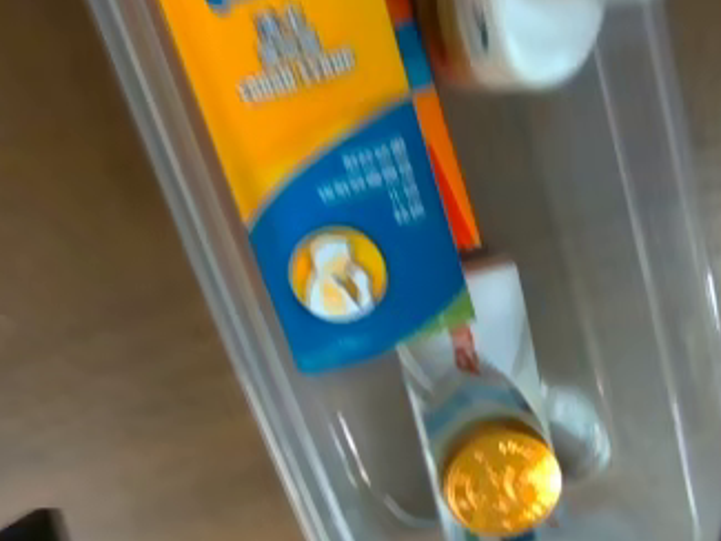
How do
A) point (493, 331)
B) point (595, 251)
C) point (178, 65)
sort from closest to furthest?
point (178, 65) → point (493, 331) → point (595, 251)

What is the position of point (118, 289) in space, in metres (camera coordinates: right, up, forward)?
(-0.095, -0.008, 0.289)

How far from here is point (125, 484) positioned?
0.309 m

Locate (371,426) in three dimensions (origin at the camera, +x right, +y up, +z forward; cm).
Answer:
(0.5, -6.8, 31.0)

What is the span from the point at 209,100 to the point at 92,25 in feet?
0.346

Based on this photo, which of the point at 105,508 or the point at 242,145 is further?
the point at 105,508

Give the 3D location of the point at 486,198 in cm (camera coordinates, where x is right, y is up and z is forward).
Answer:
(5.1, 2.9, 29.0)

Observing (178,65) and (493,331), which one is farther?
(493,331)

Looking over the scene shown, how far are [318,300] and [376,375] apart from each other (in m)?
0.106

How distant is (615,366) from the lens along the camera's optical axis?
31.1cm

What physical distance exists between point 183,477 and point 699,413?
0.764ft

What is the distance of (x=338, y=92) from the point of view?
0.624ft

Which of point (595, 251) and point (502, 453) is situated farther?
point (595, 251)

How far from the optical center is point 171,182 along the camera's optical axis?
281 millimetres

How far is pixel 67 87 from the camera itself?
0.271 m

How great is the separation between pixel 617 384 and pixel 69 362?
0.232 m

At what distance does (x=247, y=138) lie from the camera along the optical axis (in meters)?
0.193

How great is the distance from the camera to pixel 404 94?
0.628 ft

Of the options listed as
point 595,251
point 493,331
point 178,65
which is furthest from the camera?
point 595,251

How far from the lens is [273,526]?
0.319 metres

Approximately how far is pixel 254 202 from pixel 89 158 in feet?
0.359

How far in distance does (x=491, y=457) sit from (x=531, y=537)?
0.092 metres

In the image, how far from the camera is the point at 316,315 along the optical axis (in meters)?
0.208
